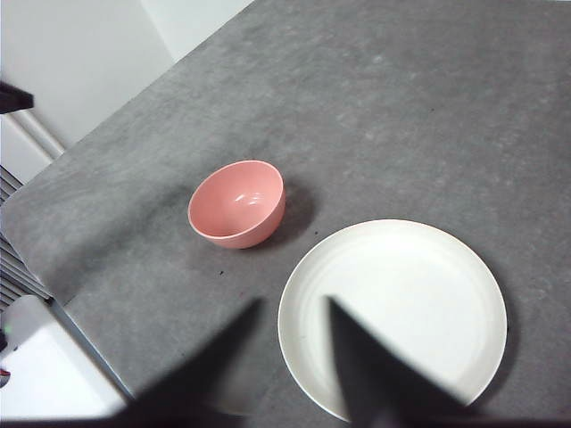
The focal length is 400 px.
additional distance the point at 151,85 beyond the point at 276,283	39.2 centimetres
camera depth of the bowl	53.0 centimetres
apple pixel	Can't see any apple
